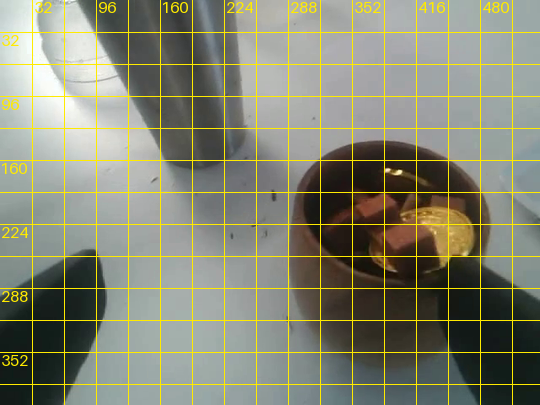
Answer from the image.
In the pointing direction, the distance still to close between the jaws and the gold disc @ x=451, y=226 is 2cm.
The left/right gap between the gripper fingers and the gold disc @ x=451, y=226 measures 6cm to the right.
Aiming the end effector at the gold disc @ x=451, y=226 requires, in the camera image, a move up.
